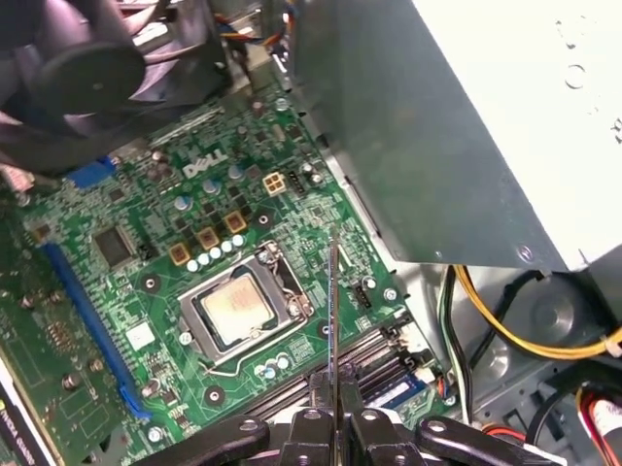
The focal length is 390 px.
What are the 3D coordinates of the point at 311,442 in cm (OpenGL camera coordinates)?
(0.0, -5.1, -9.6)

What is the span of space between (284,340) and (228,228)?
73 millimetres

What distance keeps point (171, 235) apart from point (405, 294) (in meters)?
0.148

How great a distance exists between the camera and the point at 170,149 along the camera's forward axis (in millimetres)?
229

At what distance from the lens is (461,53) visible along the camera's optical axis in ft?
0.306

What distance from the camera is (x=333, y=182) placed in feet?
0.768

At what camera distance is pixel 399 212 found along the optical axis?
187 mm

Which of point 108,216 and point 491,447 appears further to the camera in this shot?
point 108,216

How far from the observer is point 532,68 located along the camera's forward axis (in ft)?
0.307

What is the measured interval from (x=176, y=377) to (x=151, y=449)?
43 mm

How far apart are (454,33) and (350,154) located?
12.2 cm

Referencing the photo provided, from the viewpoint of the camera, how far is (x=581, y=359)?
23.7 cm

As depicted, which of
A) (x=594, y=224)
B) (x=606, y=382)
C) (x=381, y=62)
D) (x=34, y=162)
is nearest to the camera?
(x=594, y=224)

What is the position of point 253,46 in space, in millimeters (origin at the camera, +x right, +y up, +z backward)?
(-30, 101, -202)

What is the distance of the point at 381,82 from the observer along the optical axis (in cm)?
13.2

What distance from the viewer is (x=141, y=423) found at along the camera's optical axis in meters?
0.219

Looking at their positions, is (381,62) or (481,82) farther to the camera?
(381,62)
